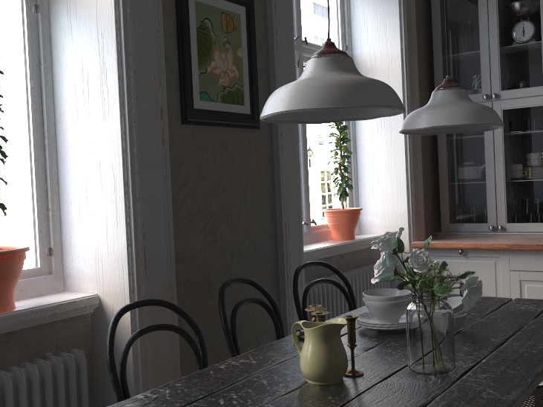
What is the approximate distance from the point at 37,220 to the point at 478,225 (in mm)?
3127

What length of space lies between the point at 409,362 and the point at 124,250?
1.08m

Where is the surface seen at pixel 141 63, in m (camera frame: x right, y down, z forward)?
(-0.48, -0.51, 2.40)

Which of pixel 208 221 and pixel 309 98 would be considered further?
pixel 208 221

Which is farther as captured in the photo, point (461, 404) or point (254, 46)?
point (254, 46)

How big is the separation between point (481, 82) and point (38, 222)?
3225 millimetres

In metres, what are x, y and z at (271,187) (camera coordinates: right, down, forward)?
(0.00, -0.08, 3.12)

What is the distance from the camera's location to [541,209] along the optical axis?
4356 mm

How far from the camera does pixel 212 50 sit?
2.77 m

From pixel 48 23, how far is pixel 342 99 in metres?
1.51

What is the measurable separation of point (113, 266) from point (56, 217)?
1.13 feet

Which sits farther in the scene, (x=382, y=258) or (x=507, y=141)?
(x=507, y=141)

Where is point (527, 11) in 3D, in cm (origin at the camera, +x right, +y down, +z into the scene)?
(169, -127, 434)

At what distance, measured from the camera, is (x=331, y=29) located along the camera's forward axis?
11.7 m

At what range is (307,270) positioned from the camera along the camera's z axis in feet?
12.4

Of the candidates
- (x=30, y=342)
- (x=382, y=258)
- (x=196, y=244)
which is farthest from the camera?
(x=196, y=244)

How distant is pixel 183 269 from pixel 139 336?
52cm

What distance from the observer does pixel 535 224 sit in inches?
172

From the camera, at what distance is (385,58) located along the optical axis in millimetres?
4452

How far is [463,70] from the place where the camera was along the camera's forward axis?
4602mm

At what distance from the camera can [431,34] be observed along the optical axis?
4.86 meters

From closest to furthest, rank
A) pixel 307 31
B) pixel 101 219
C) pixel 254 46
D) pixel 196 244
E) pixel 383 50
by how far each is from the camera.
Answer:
pixel 101 219
pixel 196 244
pixel 254 46
pixel 383 50
pixel 307 31

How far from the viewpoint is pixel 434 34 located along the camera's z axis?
470 centimetres
